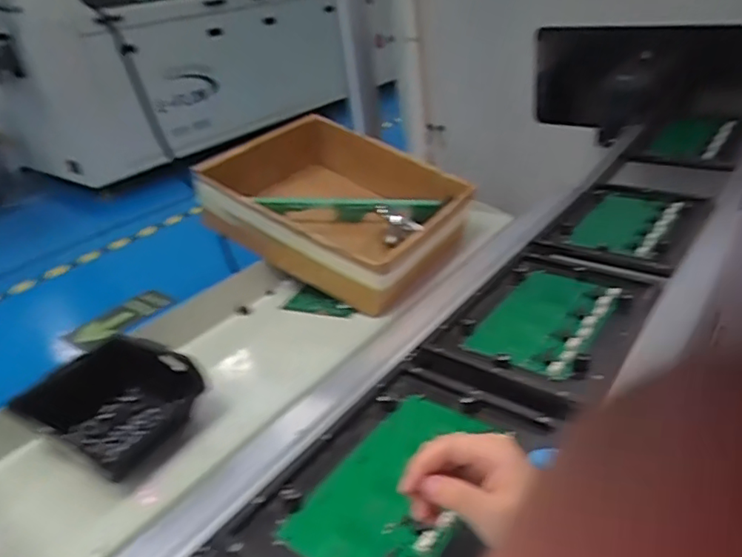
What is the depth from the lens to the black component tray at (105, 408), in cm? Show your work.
Edge pixels: (7, 408), (205, 385)
Actual span across the line of sight ≈ 18.7 cm
Apparent span = √((205 - 7)² + (408 - 385)²) = 199 px
Focal length ≈ 570 px
Distance from the camera = focal length · actual span / apparent span = 570 · 18.7 / 199 = 53.6 cm
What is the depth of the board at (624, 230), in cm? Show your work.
Edge pixels: (537, 244), (710, 201)
Actual span across the line of sight ≈ 27.4 cm
Apparent span = √((710 - 537)² + (244 - 201)²) = 178 px
Distance from the camera = focal length · actual span / apparent span = 570 · 27.4 / 178 = 87.7 cm
